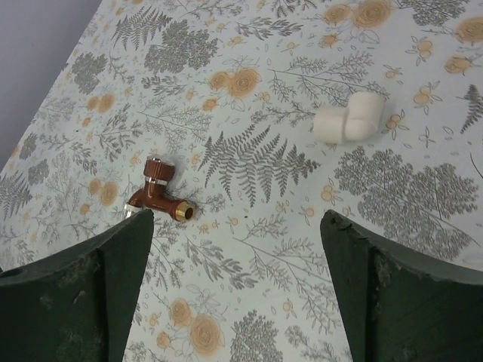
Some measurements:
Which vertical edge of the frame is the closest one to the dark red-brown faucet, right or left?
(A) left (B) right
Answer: (A)
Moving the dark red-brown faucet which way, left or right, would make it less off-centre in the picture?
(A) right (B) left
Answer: (A)
